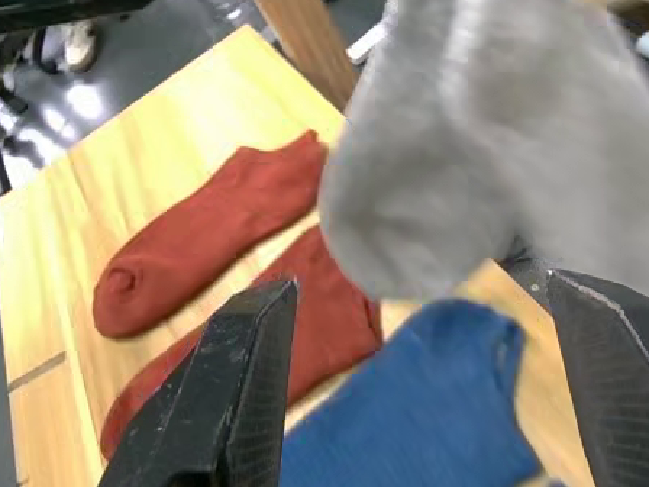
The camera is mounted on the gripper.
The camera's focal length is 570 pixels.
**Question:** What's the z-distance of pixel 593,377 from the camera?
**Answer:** Roughly 8.4 centimeters.

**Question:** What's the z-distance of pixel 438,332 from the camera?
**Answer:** Roughly 29.0 centimeters.

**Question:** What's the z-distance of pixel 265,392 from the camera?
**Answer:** Roughly 7.9 centimeters.

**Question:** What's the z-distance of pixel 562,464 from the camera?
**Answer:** Roughly 23.6 centimeters.

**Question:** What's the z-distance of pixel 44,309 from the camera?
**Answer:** Roughly 43.3 centimeters.

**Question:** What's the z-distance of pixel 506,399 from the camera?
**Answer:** Roughly 25.9 centimeters.

